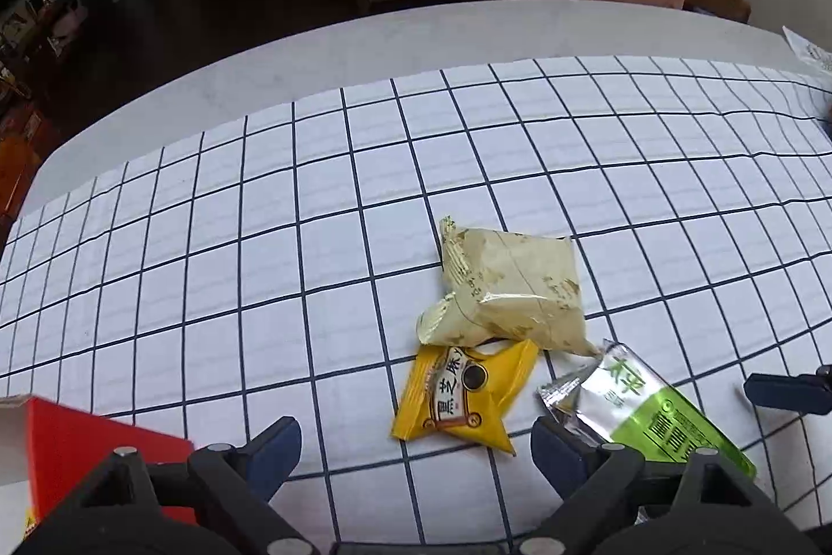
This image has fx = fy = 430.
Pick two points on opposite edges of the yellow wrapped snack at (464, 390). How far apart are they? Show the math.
Real size ~ 5.0 cm
Edge pixels: (406, 383), (516, 397)
Size in pixels = sqrt((516 - 406)**2 + (397 - 383)**2) = 111 px
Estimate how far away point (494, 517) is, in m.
0.18
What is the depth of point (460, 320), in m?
0.18
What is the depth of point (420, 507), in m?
0.18
